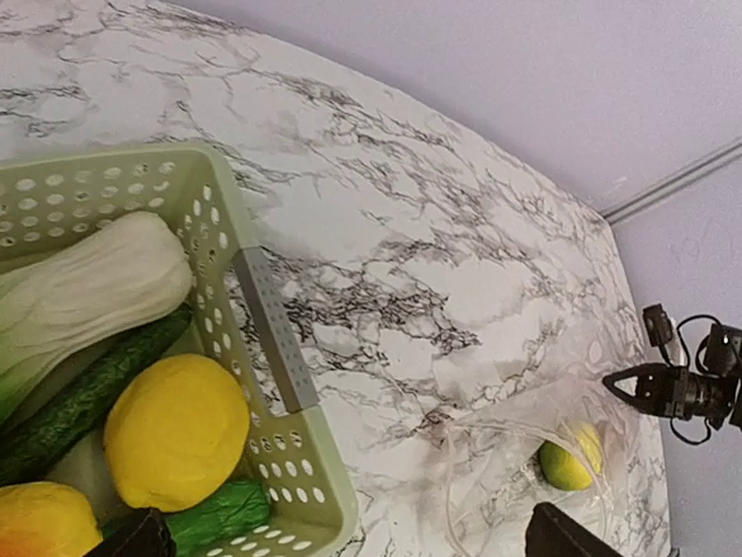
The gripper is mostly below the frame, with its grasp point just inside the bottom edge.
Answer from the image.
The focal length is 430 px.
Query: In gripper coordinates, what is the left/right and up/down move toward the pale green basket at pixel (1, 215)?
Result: 17.0cm left; 6.4cm up
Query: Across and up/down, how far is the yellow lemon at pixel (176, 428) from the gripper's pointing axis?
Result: 7.4cm left; 3.0cm down
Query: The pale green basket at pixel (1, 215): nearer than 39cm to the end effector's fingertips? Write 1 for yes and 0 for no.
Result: 1
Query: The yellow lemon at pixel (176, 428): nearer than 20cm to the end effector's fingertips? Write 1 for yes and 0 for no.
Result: 1
